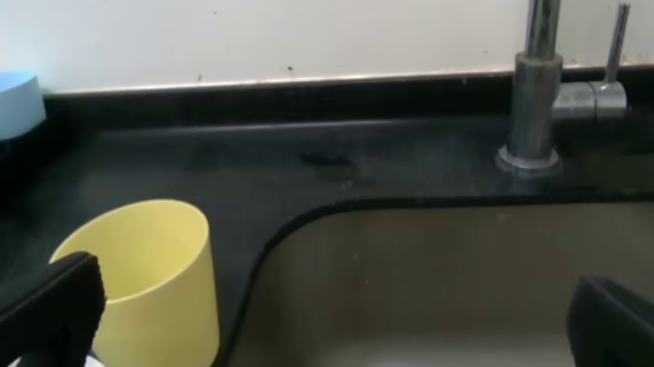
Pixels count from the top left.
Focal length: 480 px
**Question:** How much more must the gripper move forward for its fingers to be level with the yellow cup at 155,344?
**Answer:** 0.053 m.

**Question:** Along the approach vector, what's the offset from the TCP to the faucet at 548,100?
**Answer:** 0.274 m.

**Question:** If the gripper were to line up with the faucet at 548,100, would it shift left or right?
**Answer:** Right.

